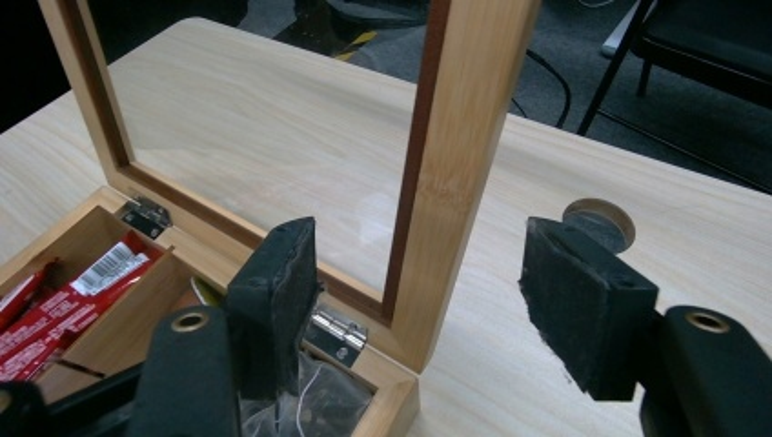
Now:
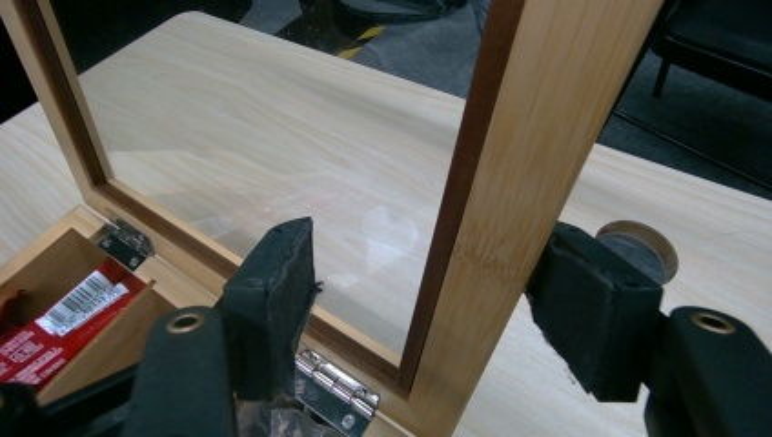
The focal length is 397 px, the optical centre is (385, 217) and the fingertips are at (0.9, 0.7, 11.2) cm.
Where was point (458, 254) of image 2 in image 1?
[421, 190]
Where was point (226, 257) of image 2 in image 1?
[239, 223]
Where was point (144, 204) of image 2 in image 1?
[165, 182]
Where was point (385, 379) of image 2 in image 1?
[371, 312]
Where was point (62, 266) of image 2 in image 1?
[90, 239]
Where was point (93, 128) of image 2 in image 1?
[120, 116]
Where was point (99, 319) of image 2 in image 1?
[124, 282]
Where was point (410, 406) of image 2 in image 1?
[392, 333]
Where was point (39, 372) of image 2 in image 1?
[76, 323]
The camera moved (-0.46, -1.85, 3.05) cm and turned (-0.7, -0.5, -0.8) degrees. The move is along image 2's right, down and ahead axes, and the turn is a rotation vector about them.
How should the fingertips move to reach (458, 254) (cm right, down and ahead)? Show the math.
In image 1: (421, 190)
Lens distortion: small
With the camera's turn undone = (421, 190) rotated by (0.7, 0.5, 0.8) degrees = (425, 186)
Parallax in y = 186 - 254 = -68 px
Pixels from centre = 186 - 217 = -31 px
Depth = (focal length * move down - pixels from centre * move ahead) / parallax = (397 * (-1.85) - (-31) * 3.05) / (-68) = (-734.45 - (-94.55)) / (-68) = -639.9 / (-68) = 9.4 cm
Right of the camera = (x - centre x) * depth / focal length = (458 - 385) * 9.4 / 397 = 1.7 cm
Down from the camera = (y - centre y) * depth / focal length = (254 - 217) * 9.4 / 397 = 0.9 cm
Offset = (right, down, depth) - fingertips = (1.7, 0.9, 9.4) - (0.9, 0.7, 11.2) = (0.8, 0.2, -1.8) cm
Between the fingers? yes
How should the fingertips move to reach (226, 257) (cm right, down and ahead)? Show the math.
In image 1: (239, 223)
Lens distortion: small
With the camera's turn undone = (239, 223) rotated by (0.7, 0.5, 0.8) degrees = (243, 216)
Parallax in y = 216 - 257 = -41 px
Pixels from centre = 216 - 217 = -1 px
Depth = (focal length * move down - pixels from centre * move ahead) / parallax = (397 * (-1.85) - (-1) * 3.05) / (-41) = (-734.45 - (-3.05)) / (-41) = -731.4 / (-41) = 17.8 cm
Right of the camera = (x - centre x) * depth / focal length = (226 - 385) * 17.8 / 397 = -7.1 cm
Down from the camera = (y - centre y) * depth / focal length = (257 - 217) * 17.8 / 397 = 1.8 cm
Offset = (right, down, depth) - fingertips = (-7.1, 1.8, 17.8) - (0.9, 0.7, 11.2) = (-8.0, 1.1, 6.6) cm
Between the fingers? no
